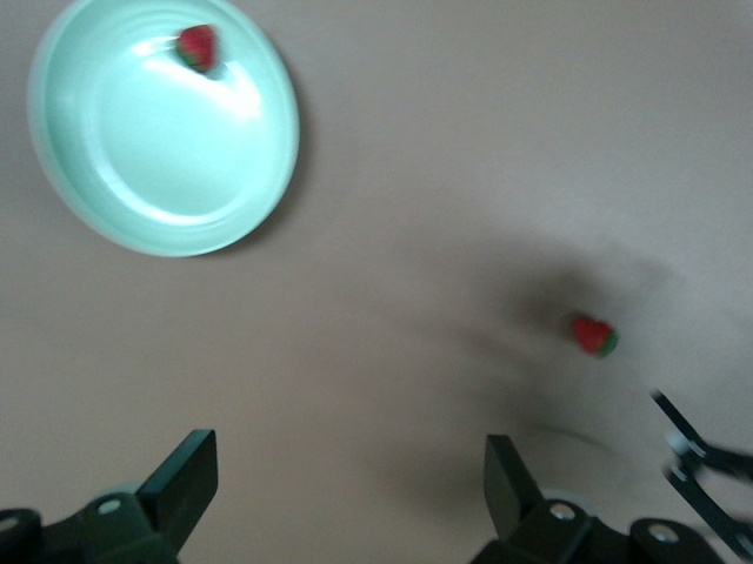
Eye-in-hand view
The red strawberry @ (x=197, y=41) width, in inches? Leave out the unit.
1.1
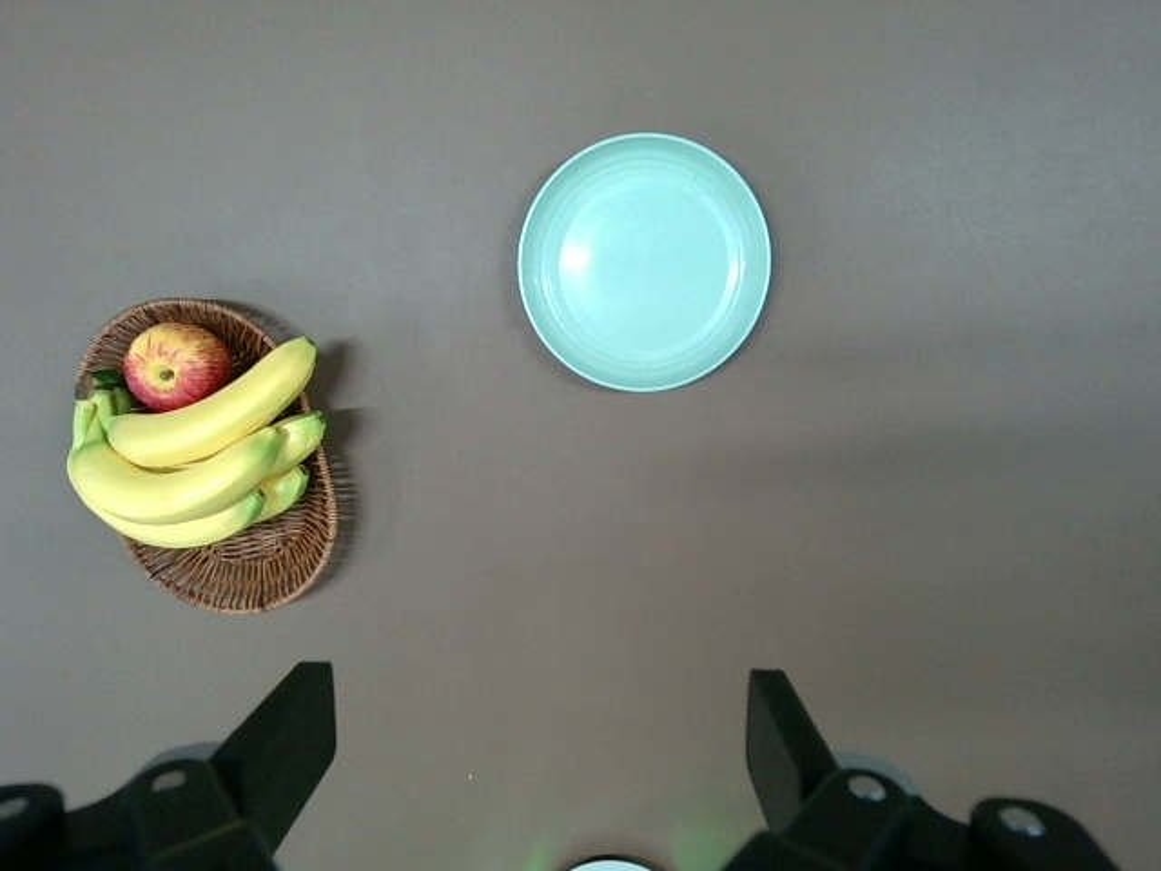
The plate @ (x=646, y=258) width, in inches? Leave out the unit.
7.8
